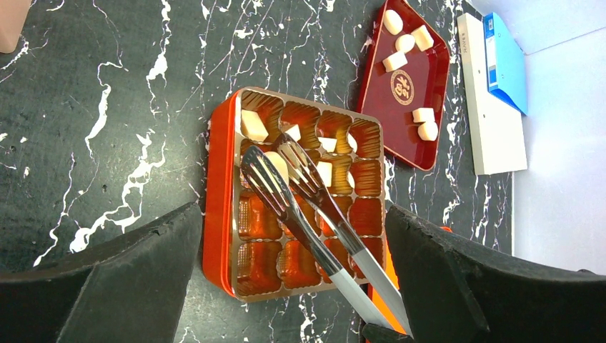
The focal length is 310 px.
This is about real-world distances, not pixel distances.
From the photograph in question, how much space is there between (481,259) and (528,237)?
30.62 inches

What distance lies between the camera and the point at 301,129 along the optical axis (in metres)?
0.326

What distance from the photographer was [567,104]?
0.676m

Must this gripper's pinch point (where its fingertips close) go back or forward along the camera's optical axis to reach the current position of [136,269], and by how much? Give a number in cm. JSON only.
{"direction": "back", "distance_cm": 6.1}

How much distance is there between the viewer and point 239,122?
26.1 centimetres

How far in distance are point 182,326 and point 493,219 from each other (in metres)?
0.597

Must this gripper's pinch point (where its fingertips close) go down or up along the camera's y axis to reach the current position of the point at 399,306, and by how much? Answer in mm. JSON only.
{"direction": "down", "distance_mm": 68}

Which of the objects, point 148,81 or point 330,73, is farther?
point 330,73

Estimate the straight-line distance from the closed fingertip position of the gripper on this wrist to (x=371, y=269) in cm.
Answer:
9.0

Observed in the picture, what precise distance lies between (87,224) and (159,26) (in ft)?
0.615

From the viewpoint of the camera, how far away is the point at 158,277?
0.337 feet

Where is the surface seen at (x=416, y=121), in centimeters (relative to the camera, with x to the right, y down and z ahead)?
(18.5, -8.3, 48.0)

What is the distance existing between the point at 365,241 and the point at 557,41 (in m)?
0.744

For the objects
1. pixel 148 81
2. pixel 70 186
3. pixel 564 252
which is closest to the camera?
pixel 70 186

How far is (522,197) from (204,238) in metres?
0.741

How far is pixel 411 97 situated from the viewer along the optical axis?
1.597ft

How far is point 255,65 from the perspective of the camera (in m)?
0.340

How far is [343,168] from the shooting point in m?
0.337

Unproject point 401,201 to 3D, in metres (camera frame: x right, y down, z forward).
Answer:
(0.154, 0.040, 0.458)

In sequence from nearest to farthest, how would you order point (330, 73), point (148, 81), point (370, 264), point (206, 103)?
point (370, 264) < point (148, 81) < point (206, 103) < point (330, 73)

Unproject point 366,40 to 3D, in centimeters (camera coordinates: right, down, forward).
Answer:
(9.9, -19.4, 44.4)

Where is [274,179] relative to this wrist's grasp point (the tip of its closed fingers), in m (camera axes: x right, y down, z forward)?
(-0.015, -0.014, 0.075)

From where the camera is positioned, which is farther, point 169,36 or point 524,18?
point 524,18

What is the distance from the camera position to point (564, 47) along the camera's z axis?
27.63 inches

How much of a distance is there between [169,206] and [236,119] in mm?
102

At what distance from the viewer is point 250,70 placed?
0.336 m

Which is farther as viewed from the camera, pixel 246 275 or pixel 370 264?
pixel 246 275
